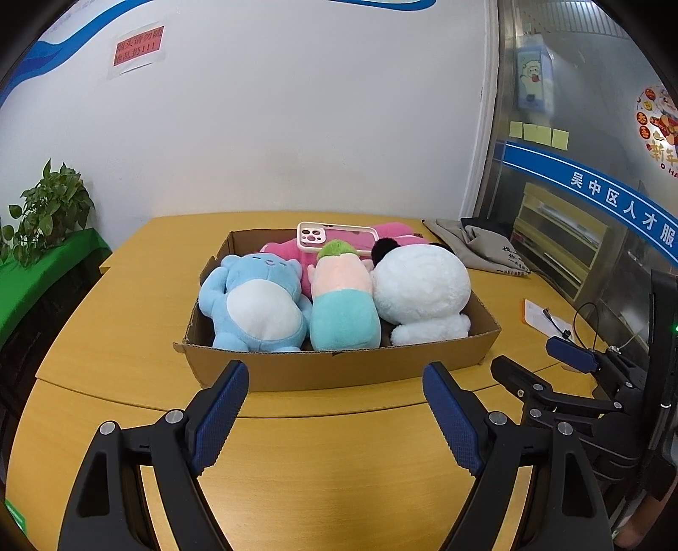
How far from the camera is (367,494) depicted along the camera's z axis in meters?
0.23

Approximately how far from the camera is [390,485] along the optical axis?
0.25 meters

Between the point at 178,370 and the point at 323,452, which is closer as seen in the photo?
the point at 323,452

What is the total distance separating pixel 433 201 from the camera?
1096mm

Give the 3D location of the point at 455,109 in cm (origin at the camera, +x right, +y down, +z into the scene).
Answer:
(51.9, -79.3, 85.0)

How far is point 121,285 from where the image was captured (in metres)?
0.49

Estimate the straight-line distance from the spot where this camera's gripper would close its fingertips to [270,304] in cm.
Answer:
21.8

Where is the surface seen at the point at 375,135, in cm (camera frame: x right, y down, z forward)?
(15.0, -61.4, 89.9)

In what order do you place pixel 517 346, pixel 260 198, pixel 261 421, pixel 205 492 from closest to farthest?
pixel 205 492, pixel 261 421, pixel 517 346, pixel 260 198

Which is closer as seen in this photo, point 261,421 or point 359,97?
point 261,421

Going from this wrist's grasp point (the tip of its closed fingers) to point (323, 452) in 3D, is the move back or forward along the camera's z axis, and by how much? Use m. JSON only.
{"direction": "forward", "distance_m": 0.149}

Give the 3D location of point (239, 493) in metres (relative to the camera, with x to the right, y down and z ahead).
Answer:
(-0.116, 0.239, 0.214)

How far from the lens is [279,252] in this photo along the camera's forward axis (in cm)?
52.1

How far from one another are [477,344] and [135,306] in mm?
680

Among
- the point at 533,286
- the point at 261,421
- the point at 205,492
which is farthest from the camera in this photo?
the point at 533,286

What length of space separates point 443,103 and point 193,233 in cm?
112.2

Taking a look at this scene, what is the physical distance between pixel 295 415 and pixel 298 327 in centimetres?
12.3

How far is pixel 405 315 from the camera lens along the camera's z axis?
0.35 meters

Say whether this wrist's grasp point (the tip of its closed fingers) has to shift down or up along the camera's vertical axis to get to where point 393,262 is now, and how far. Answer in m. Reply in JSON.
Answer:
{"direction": "up", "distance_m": 0.072}

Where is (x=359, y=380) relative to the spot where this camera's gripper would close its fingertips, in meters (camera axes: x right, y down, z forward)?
(0.031, 0.101, 0.234)

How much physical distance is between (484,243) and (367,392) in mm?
713

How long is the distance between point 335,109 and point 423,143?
39.6 centimetres

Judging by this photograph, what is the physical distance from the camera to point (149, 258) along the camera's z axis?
1.993 feet

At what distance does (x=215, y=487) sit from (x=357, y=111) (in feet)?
3.73

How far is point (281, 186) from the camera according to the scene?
96.5 centimetres

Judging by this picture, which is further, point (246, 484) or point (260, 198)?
point (260, 198)

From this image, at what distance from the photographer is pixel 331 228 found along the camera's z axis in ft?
1.66
